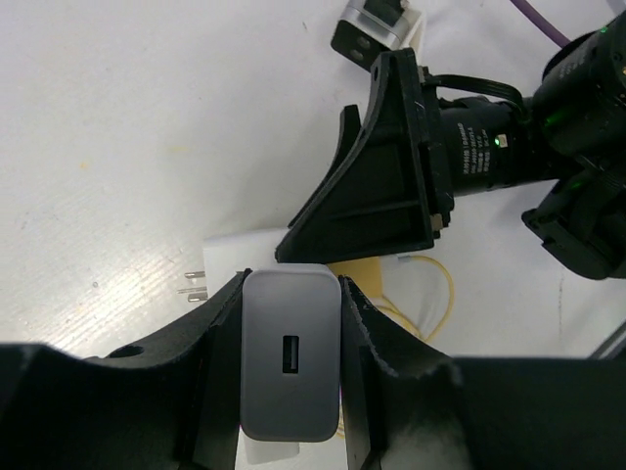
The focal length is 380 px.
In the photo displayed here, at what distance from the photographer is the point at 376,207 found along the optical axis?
202 millimetres

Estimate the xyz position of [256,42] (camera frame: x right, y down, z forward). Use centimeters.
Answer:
(-4.6, -16.3, 31.9)

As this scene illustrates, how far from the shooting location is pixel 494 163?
0.731ft

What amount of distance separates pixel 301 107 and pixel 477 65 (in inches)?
6.94

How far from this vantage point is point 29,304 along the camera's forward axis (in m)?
0.278

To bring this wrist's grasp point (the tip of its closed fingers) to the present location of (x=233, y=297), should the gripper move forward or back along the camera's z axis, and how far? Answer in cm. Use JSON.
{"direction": "back", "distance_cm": 3.4}

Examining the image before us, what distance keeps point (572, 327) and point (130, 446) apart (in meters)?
0.415

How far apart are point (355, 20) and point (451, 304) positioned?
23.9 centimetres

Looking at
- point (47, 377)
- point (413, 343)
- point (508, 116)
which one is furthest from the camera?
point (508, 116)

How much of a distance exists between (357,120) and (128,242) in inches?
7.67

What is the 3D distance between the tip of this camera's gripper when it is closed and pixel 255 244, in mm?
67

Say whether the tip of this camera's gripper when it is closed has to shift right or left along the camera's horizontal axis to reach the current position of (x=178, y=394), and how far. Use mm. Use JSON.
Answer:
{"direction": "left", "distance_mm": 16}

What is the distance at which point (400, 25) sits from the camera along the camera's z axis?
23.3cm

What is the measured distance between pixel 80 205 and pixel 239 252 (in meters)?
0.160

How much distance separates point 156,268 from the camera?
0.296 metres

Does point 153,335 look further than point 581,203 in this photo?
No

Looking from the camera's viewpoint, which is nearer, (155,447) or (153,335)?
(155,447)

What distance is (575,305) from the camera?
1.191 ft

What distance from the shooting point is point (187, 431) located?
70mm

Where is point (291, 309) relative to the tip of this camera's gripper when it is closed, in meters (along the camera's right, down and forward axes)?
(0.000, 0.005, -0.029)

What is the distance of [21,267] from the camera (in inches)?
10.97

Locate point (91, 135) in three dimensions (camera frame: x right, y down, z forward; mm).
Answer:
(-170, -78, 292)

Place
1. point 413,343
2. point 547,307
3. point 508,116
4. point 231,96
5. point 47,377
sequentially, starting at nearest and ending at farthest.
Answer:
point 47,377 → point 413,343 → point 508,116 → point 231,96 → point 547,307

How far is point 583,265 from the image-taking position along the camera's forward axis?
0.239m

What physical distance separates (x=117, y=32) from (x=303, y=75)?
0.495 ft

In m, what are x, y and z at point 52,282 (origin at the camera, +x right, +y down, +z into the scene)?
(-0.193, 0.033, 0.282)

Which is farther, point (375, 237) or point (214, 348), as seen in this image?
point (375, 237)
